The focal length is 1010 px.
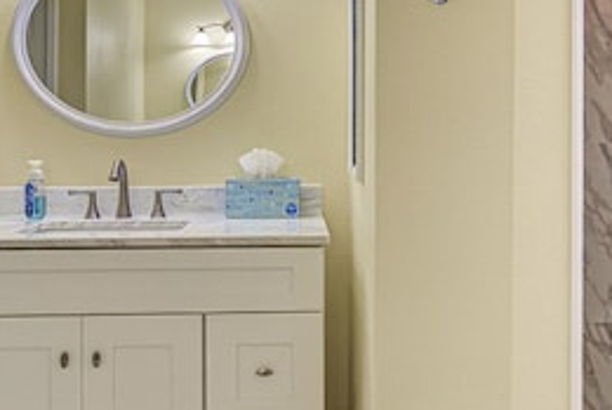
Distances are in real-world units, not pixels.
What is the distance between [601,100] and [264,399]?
140cm

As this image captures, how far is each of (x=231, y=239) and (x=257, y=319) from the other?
22 centimetres

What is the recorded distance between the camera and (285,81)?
134 inches

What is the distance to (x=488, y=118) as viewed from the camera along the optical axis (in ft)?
6.73

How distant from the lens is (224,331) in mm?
2756

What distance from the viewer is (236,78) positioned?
11.1 ft

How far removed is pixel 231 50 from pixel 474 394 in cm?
168

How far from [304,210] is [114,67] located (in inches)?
30.6

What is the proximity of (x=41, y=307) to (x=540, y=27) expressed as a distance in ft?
4.99

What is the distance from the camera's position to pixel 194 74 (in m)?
3.40

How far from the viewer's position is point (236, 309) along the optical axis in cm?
275

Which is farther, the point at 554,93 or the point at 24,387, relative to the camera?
the point at 24,387

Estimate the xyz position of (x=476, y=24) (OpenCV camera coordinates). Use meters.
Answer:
(0.35, -0.37, 2.05)

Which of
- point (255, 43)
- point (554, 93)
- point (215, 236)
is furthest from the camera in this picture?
point (255, 43)

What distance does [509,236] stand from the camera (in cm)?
205

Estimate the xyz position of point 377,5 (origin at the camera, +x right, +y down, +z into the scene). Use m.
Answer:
(0.15, -0.42, 2.13)

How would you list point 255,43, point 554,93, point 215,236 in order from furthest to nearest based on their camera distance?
point 255,43, point 215,236, point 554,93

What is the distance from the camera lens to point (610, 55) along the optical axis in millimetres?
3128

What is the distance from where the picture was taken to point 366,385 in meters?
2.46

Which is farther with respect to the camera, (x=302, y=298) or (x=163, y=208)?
(x=163, y=208)

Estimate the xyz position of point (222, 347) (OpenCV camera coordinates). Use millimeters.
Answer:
(-214, 375, 2758)

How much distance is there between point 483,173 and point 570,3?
1.28 ft

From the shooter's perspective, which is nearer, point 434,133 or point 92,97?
point 434,133
